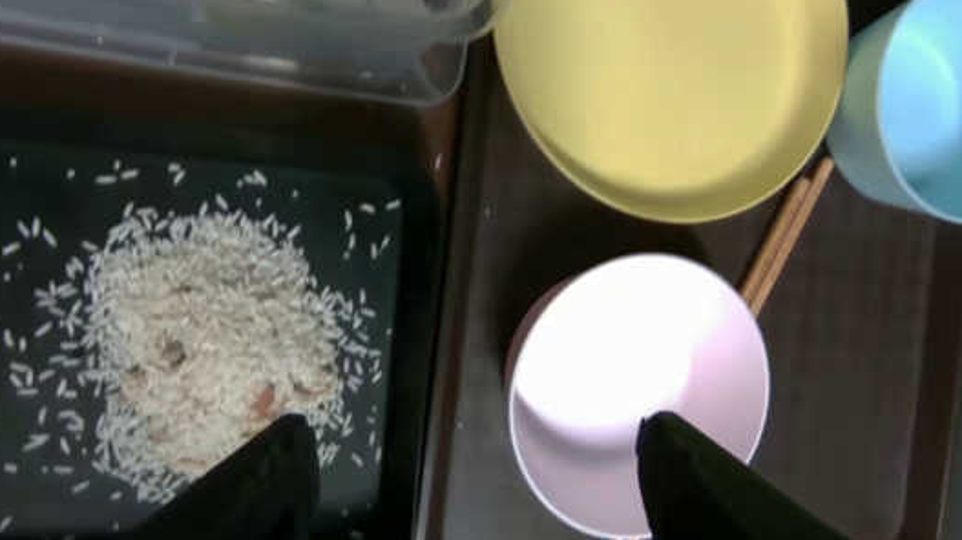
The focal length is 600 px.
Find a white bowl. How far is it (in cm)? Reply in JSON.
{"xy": [637, 343], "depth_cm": 29.2}
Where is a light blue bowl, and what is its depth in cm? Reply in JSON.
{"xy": [941, 126], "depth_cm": 32.6}
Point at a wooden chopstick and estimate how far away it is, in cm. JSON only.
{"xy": [804, 194], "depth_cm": 30.8}
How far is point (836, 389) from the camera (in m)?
0.326
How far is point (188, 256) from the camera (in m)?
0.242
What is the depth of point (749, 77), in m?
0.303
